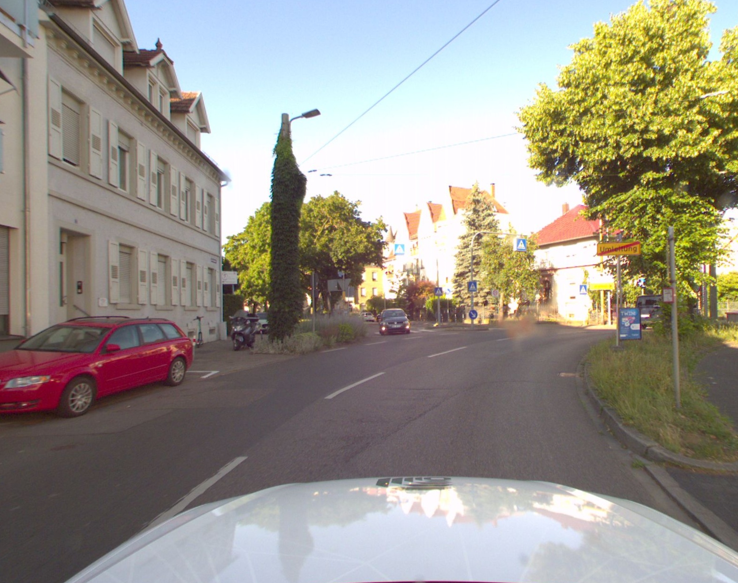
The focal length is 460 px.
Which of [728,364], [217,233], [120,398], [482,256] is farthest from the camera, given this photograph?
[482,256]

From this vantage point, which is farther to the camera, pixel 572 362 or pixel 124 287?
pixel 124 287

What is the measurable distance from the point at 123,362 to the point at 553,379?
7890 millimetres

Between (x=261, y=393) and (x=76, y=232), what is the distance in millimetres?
8833

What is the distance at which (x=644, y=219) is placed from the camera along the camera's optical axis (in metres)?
14.4

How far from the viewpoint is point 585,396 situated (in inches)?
276

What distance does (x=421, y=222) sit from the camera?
246ft

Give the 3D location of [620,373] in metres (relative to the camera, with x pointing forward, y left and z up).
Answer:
(7.02, -4.08, -1.31)

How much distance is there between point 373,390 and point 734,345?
15.2 m

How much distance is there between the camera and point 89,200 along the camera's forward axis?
13622 millimetres

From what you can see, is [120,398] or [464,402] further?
[120,398]

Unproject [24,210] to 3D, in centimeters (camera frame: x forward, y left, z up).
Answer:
(1103, 763, 178)

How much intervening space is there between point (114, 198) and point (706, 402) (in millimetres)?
15907

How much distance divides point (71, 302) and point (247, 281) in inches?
1821

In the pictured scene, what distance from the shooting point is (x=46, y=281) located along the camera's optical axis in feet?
38.6

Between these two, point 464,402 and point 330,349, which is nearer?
point 464,402

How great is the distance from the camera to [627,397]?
556 centimetres

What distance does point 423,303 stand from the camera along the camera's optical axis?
6103 centimetres

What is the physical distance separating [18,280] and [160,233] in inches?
282

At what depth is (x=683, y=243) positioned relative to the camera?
13851mm

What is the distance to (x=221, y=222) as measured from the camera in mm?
24520

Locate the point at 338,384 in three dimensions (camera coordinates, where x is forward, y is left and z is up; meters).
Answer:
(8.41, 0.51, -1.68)

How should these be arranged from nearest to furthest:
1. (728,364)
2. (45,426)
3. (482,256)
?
(45,426) → (728,364) → (482,256)
